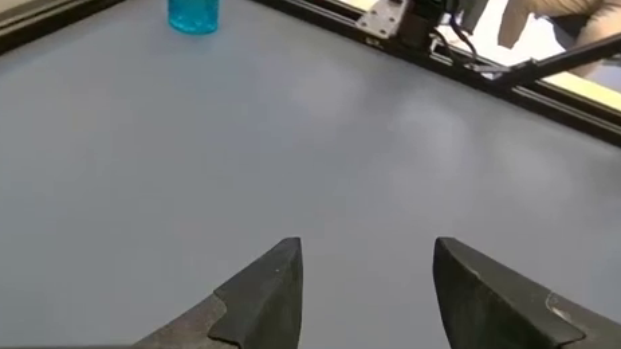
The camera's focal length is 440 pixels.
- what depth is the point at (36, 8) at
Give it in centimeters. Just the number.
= 49.6
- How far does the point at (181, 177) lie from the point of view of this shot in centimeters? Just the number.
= 38.6
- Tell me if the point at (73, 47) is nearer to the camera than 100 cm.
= yes
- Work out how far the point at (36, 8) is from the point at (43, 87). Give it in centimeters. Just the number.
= 12.5
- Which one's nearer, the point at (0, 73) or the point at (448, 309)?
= point at (448, 309)
